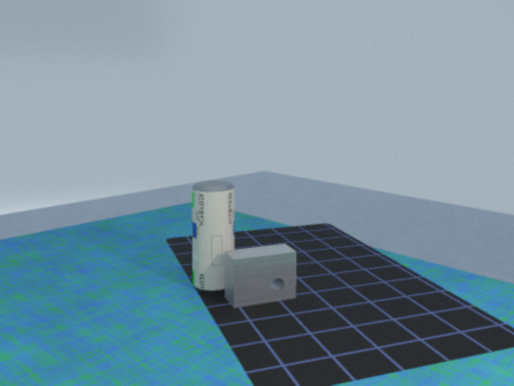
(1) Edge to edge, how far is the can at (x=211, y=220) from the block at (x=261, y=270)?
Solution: 0.5 inches.
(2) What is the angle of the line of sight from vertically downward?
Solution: 78°.
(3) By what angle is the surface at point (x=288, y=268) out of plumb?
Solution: 0°.
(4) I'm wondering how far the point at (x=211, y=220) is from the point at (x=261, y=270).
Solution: 3.4 inches.
